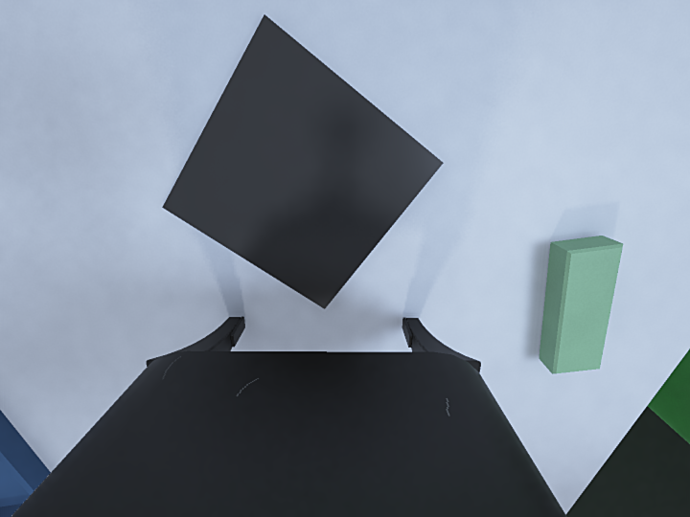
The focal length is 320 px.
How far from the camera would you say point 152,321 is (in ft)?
0.56

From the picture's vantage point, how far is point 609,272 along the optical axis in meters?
0.14

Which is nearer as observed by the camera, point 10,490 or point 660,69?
point 660,69

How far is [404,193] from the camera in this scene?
0.470 feet

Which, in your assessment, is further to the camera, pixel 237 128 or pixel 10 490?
pixel 10 490

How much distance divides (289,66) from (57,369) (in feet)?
0.67

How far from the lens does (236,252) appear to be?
0.15m

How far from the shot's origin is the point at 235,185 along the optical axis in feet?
0.46

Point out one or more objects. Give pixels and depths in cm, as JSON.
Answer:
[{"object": "tile", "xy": [298, 168], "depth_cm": 13.9}, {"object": "block", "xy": [578, 303], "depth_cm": 14.9}]

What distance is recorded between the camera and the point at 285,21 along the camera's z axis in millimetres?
121

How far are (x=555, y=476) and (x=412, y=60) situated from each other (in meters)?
0.27

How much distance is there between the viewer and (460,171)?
0.465ft

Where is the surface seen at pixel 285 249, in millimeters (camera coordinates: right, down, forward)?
(-29, -4, 153)

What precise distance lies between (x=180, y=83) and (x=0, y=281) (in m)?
0.14

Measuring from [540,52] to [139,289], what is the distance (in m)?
0.21

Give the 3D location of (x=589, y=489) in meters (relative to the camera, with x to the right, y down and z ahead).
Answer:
(0.389, 0.368, 0.506)

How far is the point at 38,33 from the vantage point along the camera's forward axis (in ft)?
0.40
